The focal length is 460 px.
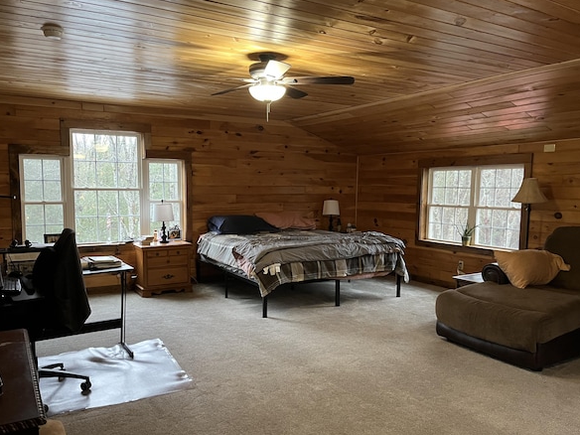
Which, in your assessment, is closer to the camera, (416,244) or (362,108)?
(362,108)

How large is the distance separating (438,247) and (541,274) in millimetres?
2190

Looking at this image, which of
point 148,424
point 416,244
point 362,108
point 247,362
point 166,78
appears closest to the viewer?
point 148,424

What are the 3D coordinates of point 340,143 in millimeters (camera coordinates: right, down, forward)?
(781, -1151, 7191)

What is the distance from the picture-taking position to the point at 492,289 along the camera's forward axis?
4.05m

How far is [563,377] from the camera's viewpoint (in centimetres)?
330

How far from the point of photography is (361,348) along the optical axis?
3850 millimetres

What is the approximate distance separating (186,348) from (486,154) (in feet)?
13.8

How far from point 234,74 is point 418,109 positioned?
2.16 meters

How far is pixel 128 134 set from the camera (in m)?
5.91

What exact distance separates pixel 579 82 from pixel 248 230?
401cm

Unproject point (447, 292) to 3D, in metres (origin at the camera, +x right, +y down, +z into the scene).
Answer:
(1.40, 0.67, 4.09)

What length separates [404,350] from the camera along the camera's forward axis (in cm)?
381

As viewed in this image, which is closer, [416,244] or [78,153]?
[78,153]

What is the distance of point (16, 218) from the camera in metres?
5.30

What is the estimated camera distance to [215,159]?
21.0 feet

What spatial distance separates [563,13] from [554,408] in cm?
231

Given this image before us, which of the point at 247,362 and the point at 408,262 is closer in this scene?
the point at 247,362

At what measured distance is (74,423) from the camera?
103 inches

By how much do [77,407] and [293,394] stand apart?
133 centimetres

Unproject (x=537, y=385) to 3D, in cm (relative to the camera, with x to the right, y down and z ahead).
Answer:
(171, 116, 316)

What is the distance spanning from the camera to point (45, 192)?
5491 millimetres

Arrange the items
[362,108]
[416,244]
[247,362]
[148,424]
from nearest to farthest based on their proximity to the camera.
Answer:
[148,424] → [247,362] → [362,108] → [416,244]
